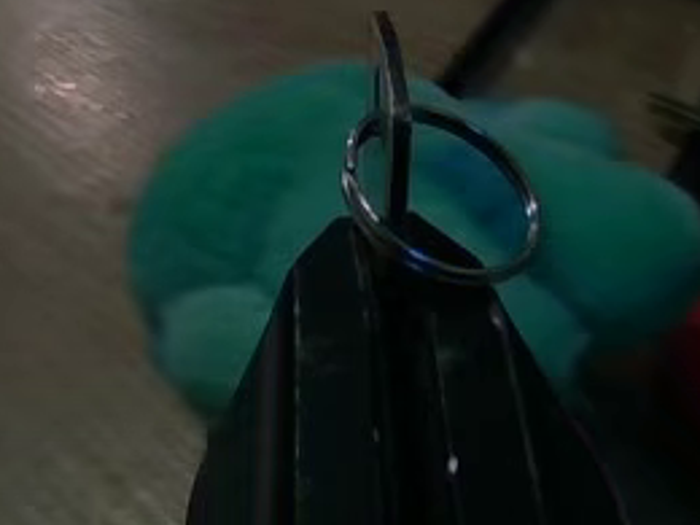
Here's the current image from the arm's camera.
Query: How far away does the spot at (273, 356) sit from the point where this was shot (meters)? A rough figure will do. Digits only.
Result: 0.08
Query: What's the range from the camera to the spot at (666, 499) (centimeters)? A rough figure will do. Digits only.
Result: 18
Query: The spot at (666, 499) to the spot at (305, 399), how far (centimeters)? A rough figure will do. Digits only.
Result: 12
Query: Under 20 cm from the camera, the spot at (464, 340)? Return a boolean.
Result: True
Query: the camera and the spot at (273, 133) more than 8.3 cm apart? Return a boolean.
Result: True
